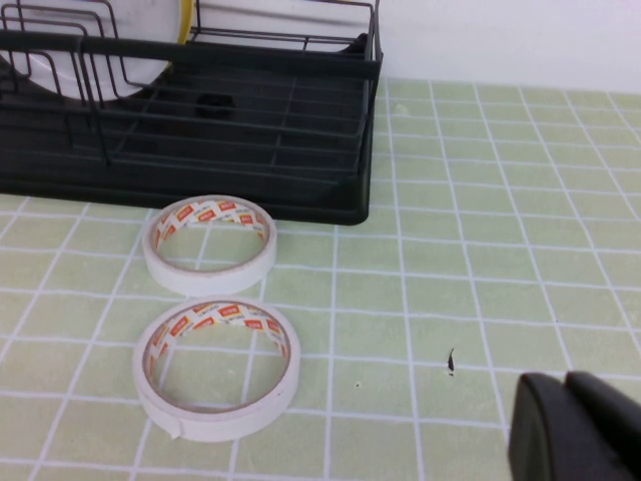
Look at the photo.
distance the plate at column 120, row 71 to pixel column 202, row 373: 32.3 cm
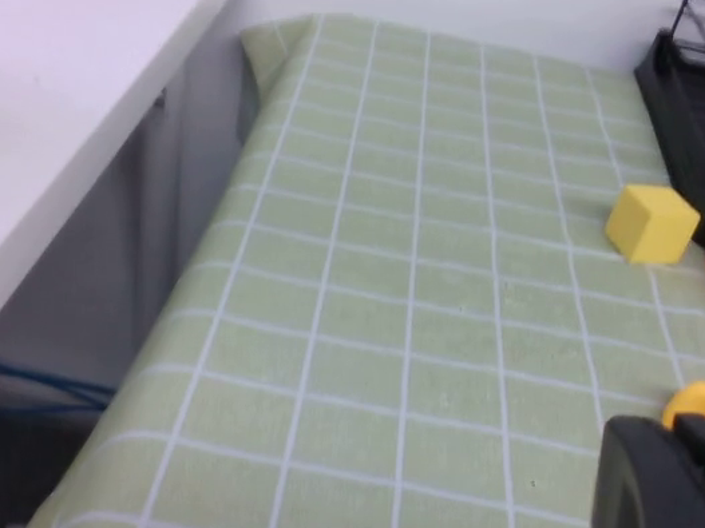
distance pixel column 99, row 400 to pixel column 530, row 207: 79.9 cm
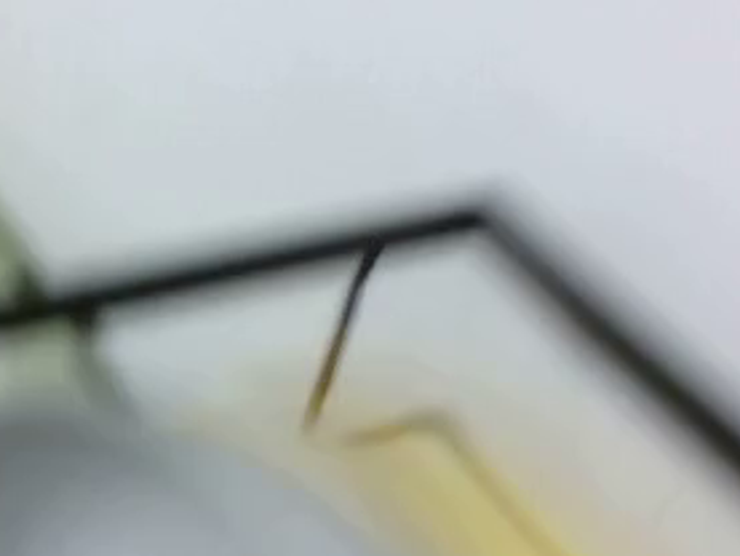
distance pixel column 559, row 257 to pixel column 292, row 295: 11.4 cm
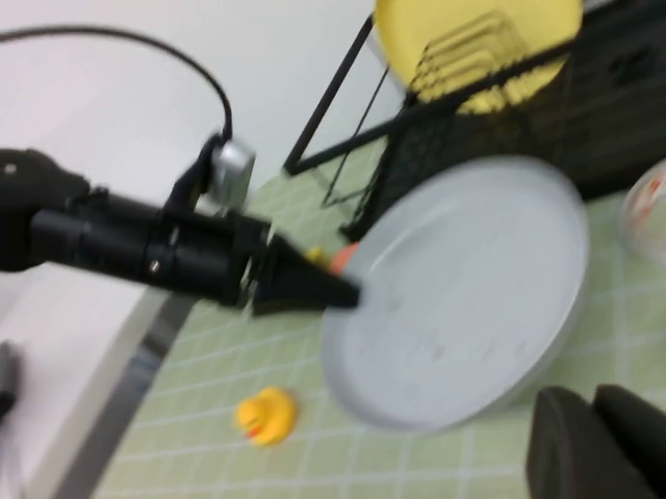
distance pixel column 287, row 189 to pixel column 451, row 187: 39.4 cm
